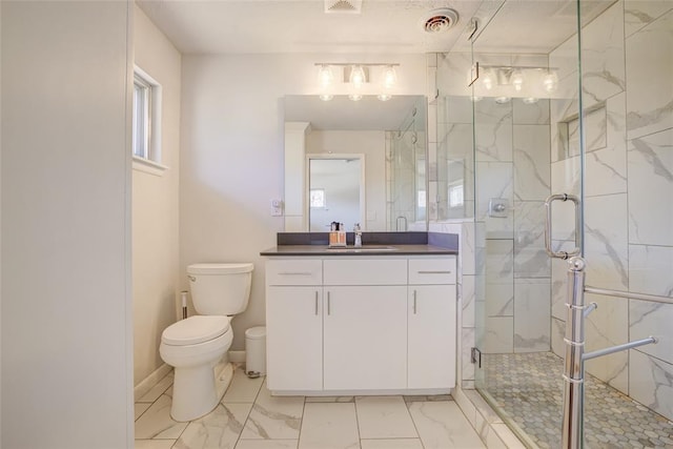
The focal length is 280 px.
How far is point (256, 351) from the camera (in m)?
1.957
